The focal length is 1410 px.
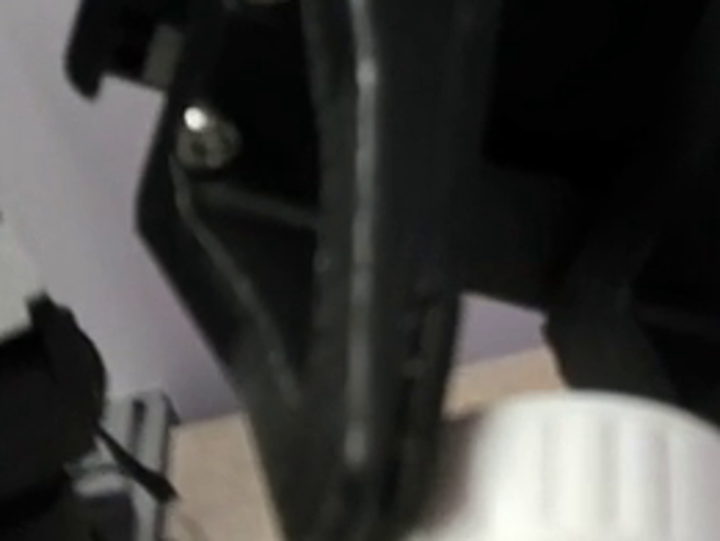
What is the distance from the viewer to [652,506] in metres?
0.09

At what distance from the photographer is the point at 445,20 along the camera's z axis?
11.0cm

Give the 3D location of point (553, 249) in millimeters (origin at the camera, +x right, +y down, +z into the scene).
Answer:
(24, -2, 172)

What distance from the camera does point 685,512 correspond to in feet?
0.30

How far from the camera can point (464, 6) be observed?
4.38 inches

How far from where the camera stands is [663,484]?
92mm

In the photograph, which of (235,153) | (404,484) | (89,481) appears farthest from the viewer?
(89,481)

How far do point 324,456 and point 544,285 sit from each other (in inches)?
3.24

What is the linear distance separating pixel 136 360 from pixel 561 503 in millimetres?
738

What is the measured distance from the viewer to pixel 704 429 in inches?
3.82

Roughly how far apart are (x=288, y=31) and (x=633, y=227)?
0.05 m

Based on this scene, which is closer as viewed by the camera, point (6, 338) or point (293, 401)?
point (293, 401)

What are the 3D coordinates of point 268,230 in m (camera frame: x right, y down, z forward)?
(-0.009, -0.004, 0.144)

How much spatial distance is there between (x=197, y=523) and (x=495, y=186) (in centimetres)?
52.8

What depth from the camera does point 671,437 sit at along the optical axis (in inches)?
3.74

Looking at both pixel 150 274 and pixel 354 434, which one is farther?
pixel 150 274

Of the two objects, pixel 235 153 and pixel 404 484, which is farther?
pixel 235 153

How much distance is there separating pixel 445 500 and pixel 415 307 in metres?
0.01

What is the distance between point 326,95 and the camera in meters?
0.11

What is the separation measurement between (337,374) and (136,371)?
73.3cm

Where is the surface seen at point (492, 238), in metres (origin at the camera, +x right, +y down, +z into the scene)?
(0.016, -0.004, 0.169)

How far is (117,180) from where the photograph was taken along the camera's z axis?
779 mm

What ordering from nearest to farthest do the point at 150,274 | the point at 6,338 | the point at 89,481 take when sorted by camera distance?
the point at 6,338, the point at 89,481, the point at 150,274
